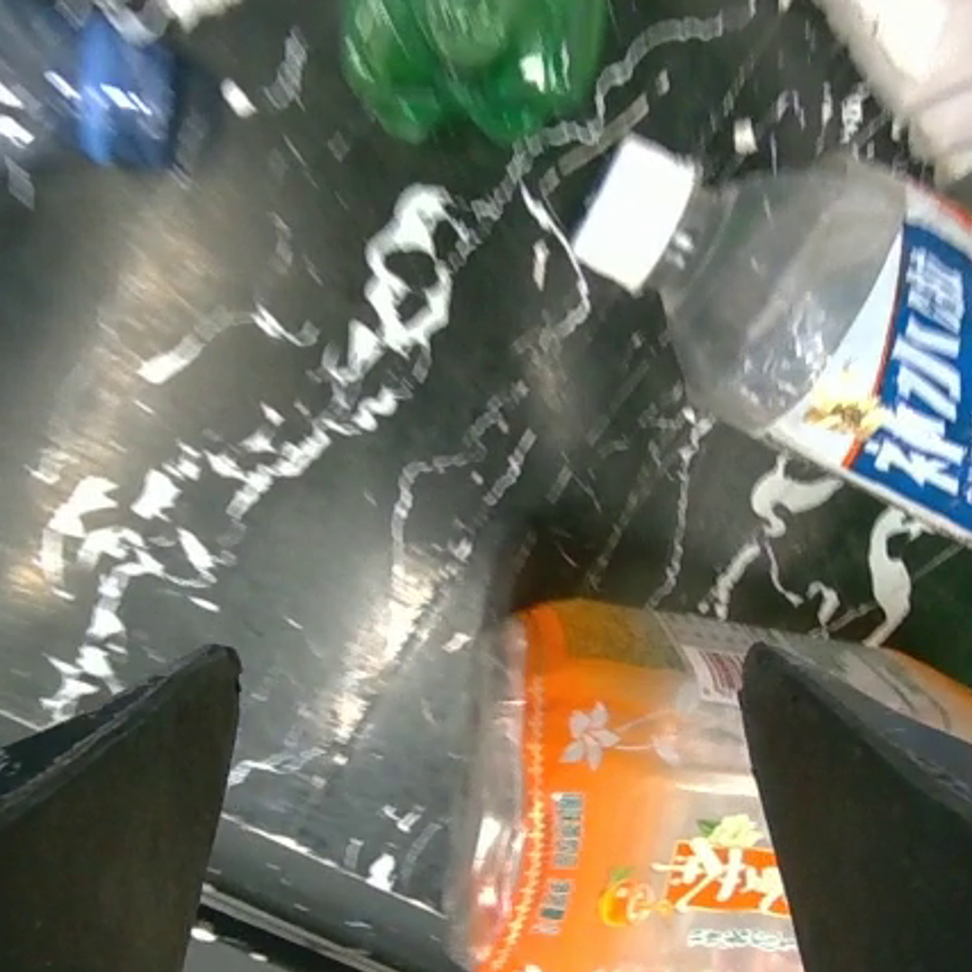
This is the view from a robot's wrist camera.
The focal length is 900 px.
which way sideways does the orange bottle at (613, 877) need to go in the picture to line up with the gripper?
left
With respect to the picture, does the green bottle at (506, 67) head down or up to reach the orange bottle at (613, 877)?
down
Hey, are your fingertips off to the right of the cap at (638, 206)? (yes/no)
no
